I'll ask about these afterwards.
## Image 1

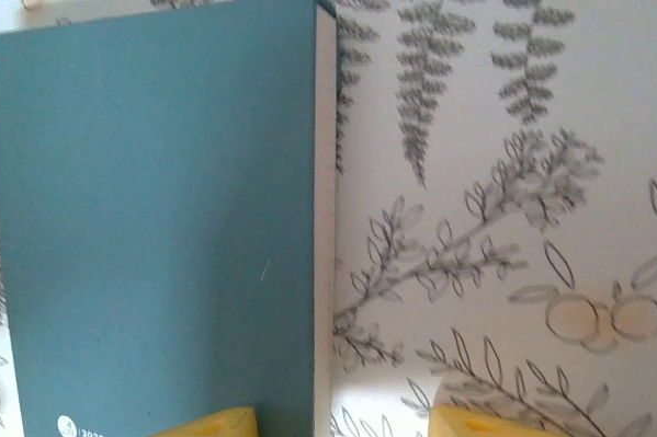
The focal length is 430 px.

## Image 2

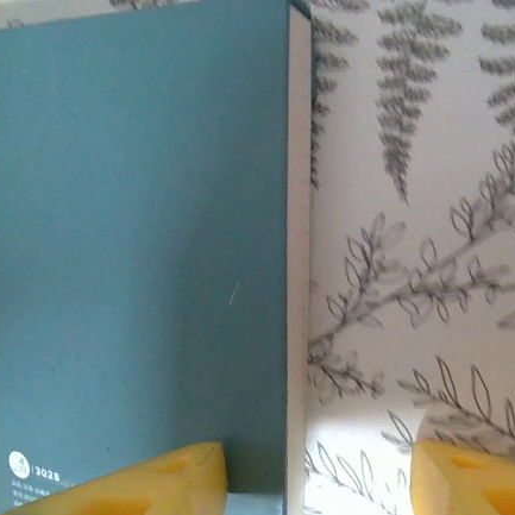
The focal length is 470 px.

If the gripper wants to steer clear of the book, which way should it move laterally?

right

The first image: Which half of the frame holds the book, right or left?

left

